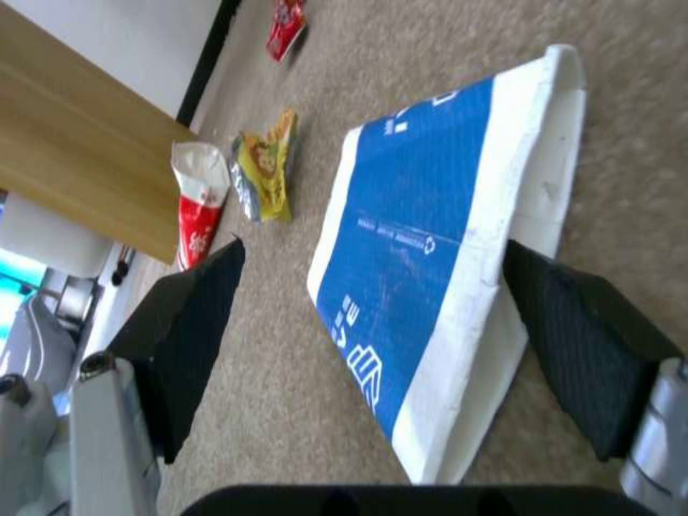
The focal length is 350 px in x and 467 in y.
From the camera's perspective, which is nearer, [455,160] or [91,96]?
[455,160]

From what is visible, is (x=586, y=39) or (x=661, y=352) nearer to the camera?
(x=661, y=352)

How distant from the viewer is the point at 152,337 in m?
0.08

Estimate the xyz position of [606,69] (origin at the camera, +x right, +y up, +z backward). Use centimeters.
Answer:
(8.9, 4.7, -11.9)

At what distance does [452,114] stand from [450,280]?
0.05 metres

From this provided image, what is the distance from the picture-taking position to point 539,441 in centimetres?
10.4

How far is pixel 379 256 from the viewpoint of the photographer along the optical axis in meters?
0.16

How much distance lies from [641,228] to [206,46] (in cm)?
121.8

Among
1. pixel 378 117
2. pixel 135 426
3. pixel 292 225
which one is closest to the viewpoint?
pixel 135 426

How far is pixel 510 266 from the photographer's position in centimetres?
11.8

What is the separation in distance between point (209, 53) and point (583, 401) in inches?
48.46

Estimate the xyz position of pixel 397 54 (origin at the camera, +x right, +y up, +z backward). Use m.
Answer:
(0.033, 0.096, -0.225)

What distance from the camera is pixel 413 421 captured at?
0.12 metres

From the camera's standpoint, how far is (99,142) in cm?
71.4

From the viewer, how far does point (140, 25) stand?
103.6cm

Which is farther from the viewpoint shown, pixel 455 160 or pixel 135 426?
pixel 455 160

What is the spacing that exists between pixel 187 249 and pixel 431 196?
0.42 meters

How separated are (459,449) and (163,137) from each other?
927mm

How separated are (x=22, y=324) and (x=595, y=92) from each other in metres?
6.59

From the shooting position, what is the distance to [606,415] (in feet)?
0.27

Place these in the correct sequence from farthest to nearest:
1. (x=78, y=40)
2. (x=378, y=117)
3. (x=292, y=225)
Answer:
1. (x=78, y=40)
2. (x=292, y=225)
3. (x=378, y=117)

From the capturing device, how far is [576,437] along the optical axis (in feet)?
0.32

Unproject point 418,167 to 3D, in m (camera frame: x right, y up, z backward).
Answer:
(0.031, 0.028, -0.151)
